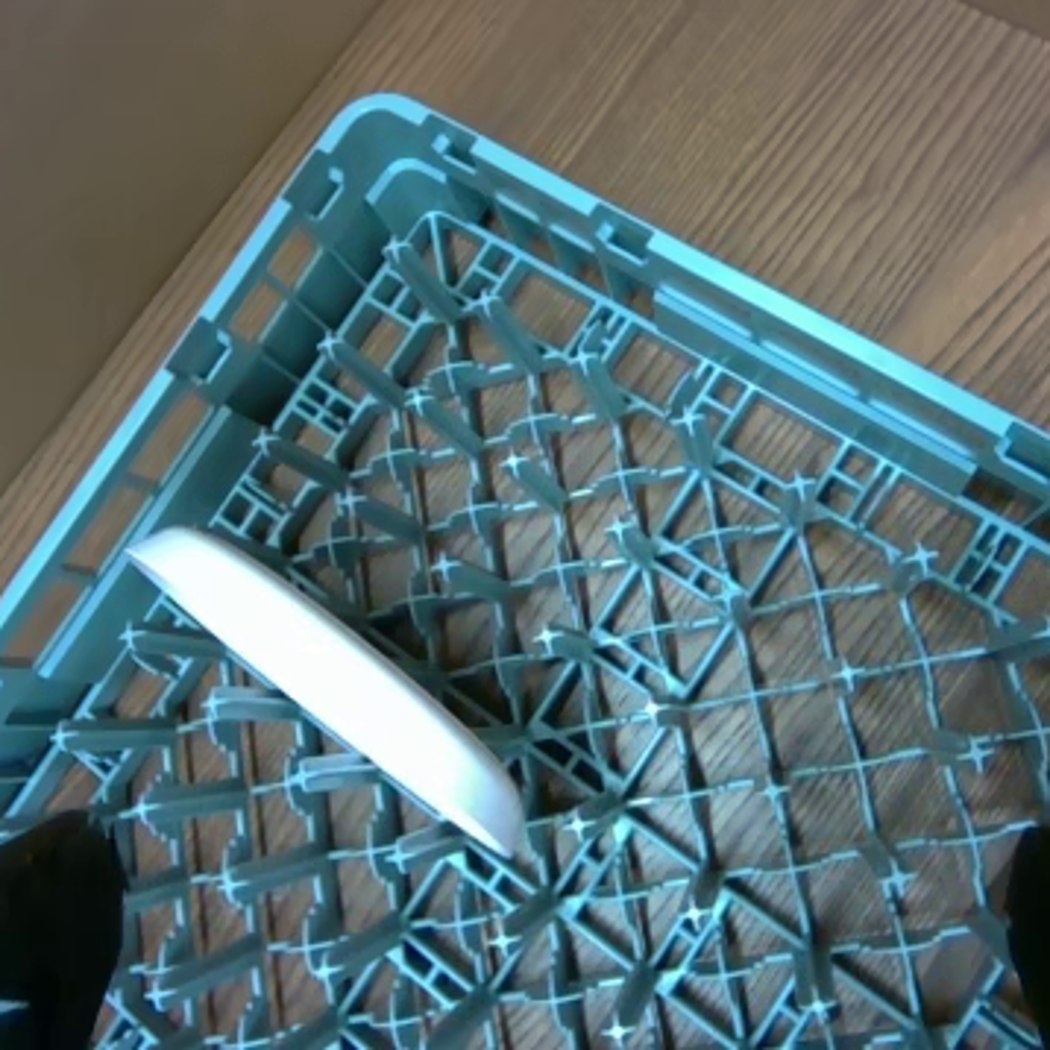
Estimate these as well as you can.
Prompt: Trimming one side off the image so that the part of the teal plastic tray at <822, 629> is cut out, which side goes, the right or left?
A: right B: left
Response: A

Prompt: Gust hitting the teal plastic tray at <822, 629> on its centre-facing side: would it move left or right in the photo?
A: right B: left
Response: A

